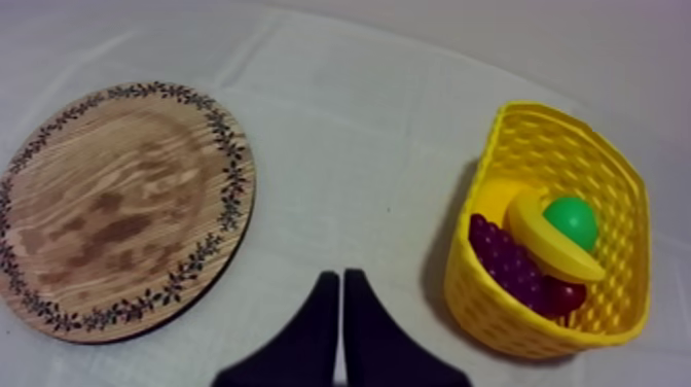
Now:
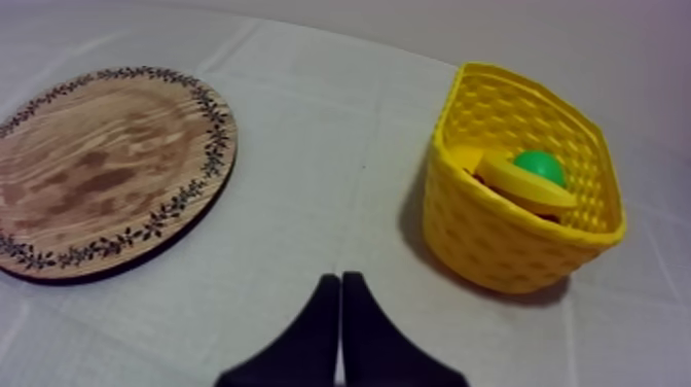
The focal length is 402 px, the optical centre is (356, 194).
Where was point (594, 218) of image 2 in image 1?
[620, 288]
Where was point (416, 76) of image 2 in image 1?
[452, 83]
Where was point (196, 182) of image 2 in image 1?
[213, 237]
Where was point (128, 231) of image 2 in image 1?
[147, 293]
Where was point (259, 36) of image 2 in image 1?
[282, 34]
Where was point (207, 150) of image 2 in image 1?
[223, 195]
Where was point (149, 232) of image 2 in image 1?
[168, 295]
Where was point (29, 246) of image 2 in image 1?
[54, 304]
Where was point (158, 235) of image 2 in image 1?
[178, 299]
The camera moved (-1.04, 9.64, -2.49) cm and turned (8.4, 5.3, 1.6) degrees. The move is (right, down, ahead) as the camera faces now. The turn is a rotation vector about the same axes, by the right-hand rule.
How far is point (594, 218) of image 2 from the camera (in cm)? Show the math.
In image 1: (620, 288)
Lens distortion: too large to triangulate
Depth by eye: about 31.9 cm
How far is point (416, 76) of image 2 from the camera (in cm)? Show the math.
In image 1: (452, 83)
Lens distortion: small
Corrected for the turn = (452, 83) rotated by (-8.4, -5.3, -1.6) degrees = (409, 144)
Disparity in y = 144 - 76 = 68 px
Pixels from centre = 144 - 194 = -50 px
Depth = (focal length * move down - pixels from centre * move ahead) / disparity = (402 * 9.64 - (-50) * (-2.49)) / 68 = (3875.28 - 124.5) / 68 = 3750.78 / 68 = 55.2 cm
